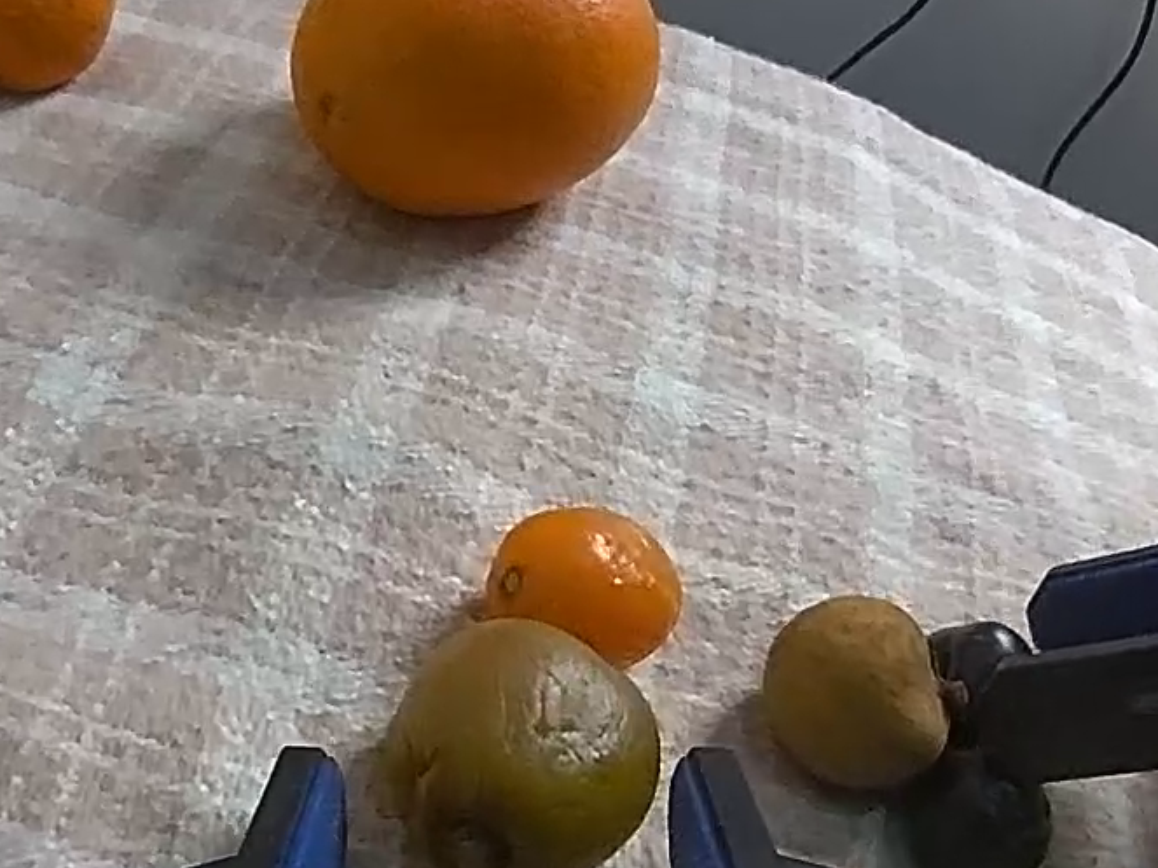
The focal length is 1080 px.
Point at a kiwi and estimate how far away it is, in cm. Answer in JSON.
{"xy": [526, 774], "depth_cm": 11.4}
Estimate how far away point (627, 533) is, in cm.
15.1
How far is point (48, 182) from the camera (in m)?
0.189
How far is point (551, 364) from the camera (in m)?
0.194
